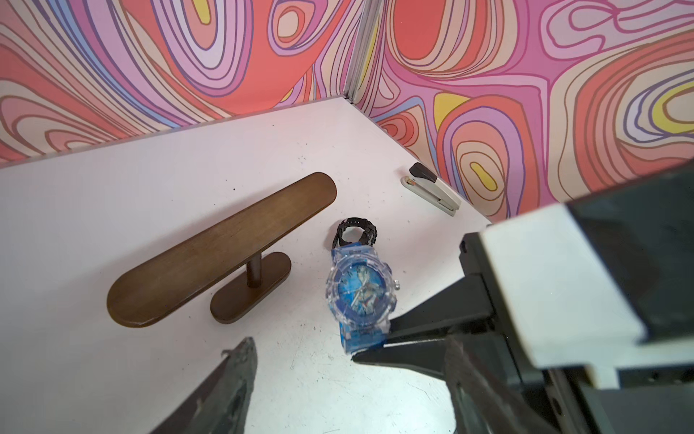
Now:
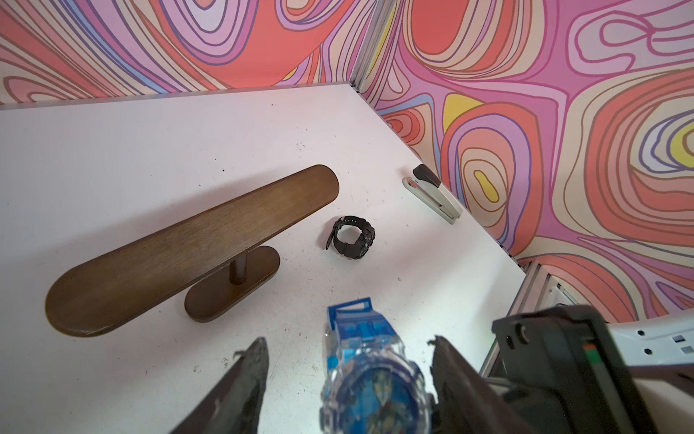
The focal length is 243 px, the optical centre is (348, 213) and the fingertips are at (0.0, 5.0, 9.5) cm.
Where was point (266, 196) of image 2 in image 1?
[273, 204]
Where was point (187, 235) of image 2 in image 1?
[209, 242]
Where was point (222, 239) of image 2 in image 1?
[238, 243]
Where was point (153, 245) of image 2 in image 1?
[183, 251]
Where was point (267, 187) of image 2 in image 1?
[272, 196]
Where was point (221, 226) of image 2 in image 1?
[237, 232]
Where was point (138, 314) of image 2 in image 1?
[177, 307]
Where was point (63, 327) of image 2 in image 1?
[121, 320]
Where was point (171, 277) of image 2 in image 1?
[200, 276]
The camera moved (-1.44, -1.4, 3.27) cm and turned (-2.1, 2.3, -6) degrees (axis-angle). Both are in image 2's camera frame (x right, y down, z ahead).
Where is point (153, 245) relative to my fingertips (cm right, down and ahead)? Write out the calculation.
Same point in image 1: (183, 251)
Lens distortion: small
Without the rotation = (183, 251) rotated by (2.1, -2.3, 6) degrees = (166, 225)
Parallax in y = 225 - 245 = -20 px
Pixels from centre = 225 - 213 = 12 px
Depth = (focal length * move down - pixels from centre * move ahead) / parallax = (243 * (-1.4) - 12 * 3.27) / (-20) = (-340.2 - 39.24) / (-20) = -379.44 / (-20) = 19.0 cm
Right of the camera ≈ -15.3 cm
Down from the camera ≈ 2.3 cm
Offset = (right, down, depth) - fingertips = (-15.3, 2.3, 19.0) - (0.0, 5.0, 9.5) = (-15.3, -2.7, 9.5) cm
Between the fingers? no
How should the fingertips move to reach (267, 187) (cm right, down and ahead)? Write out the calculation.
Same point in image 1: (272, 196)
Lens distortion: small
Without the rotation = (272, 196) rotated by (2.1, -2.3, 6) degrees = (264, 178)
Parallax in y = 178 - 187 = -9 px, too small to triangulate
Depth by eye ≈ 24.5 cm
Right of the camera ≈ -8.2 cm
Down from the camera ≈ -2.4 cm
Offset = (right, down, depth) - fingertips = (-8.2, -2.4, 24.5) - (0.0, 5.0, 9.5) = (-8.2, -7.4, 15.0) cm
Between the fingers? no
